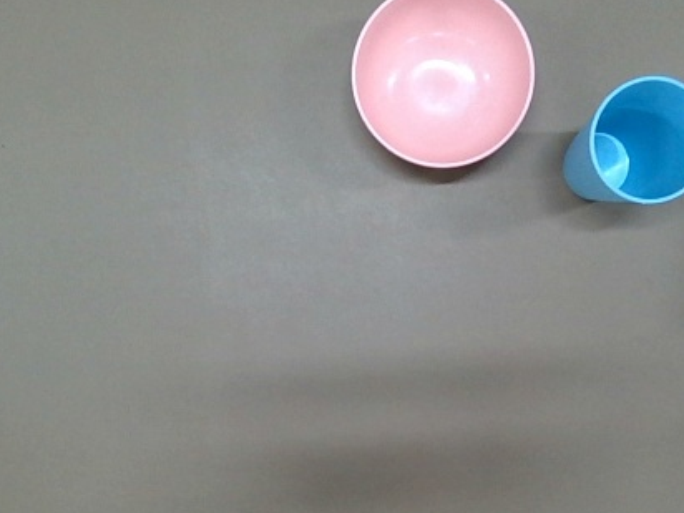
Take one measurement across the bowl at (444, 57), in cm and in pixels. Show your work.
Physical size ≈ 13.5 cm
Edges: (352, 73), (535, 73)
Size in pixels = 535 - 352 = 183 px
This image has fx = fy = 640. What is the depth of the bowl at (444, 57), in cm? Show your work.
Depth = focal length * physical size / size in pixels = 640 * 13.5 / 183 = 47.2 cm
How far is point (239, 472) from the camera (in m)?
0.55
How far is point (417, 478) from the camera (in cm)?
55.5
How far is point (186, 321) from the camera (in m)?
0.54
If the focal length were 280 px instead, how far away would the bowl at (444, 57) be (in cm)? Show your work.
Depth = focal length * physical size / size in pixels = 280 * 13.5 / 183 = 20.7 cm
